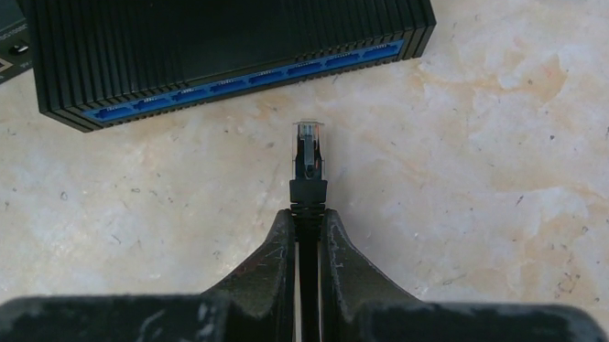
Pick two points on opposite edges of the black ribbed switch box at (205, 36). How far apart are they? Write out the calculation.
True size ≈ 14.1 cm
Opposite edges: (31, 36), (429, 36)
Size in the image = 429 - 31 = 398 px
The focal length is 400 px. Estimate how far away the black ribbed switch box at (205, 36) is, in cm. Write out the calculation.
Depth = focal length · true size / size in the image = 400 · 14.1 / 398 = 14.2 cm
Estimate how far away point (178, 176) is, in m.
0.156
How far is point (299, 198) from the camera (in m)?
0.140
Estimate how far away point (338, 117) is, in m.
0.159
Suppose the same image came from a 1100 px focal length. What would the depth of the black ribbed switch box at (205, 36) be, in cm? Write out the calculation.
Depth = focal length · true size / size in the image = 1100 · 14.1 / 398 = 39.0 cm
